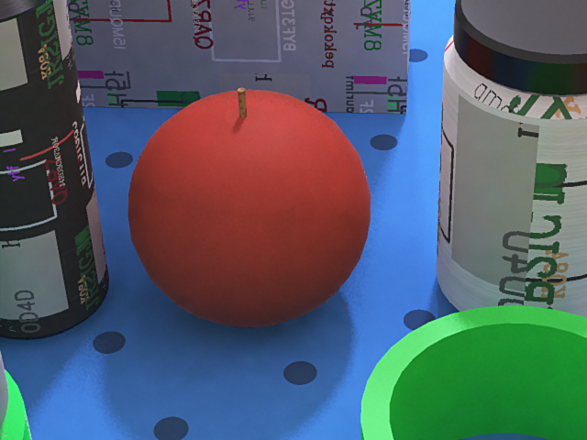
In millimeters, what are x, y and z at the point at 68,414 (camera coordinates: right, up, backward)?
(-75, -65, -466)

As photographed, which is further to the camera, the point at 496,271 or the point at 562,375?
the point at 496,271

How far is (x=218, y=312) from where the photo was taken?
465 mm

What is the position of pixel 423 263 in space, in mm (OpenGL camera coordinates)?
(48, -16, -520)

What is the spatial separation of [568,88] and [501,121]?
0.023 meters

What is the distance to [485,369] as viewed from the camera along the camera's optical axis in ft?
1.424

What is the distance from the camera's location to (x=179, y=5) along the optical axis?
0.573 metres

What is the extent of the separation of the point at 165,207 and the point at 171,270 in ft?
0.071

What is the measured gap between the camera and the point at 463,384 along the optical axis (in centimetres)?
43.6

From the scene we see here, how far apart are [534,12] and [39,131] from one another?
15.9 centimetres

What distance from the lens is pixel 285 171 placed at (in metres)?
0.449

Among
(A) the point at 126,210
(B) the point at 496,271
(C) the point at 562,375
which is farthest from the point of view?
(A) the point at 126,210

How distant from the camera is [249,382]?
18.68 inches

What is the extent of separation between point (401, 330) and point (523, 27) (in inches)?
4.79

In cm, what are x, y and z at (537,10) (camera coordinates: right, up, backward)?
(7.5, 6.5, -43.4)

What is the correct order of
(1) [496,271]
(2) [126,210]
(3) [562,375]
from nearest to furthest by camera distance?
1. (3) [562,375]
2. (1) [496,271]
3. (2) [126,210]

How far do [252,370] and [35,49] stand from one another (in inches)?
5.24

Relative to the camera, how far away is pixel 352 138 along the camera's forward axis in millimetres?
584

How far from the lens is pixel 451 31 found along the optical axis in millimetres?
649

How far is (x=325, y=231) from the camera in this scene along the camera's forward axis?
454mm

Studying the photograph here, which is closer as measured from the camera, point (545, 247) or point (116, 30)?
point (545, 247)

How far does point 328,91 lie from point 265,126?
13.8 centimetres

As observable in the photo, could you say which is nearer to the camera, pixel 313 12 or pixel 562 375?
pixel 562 375
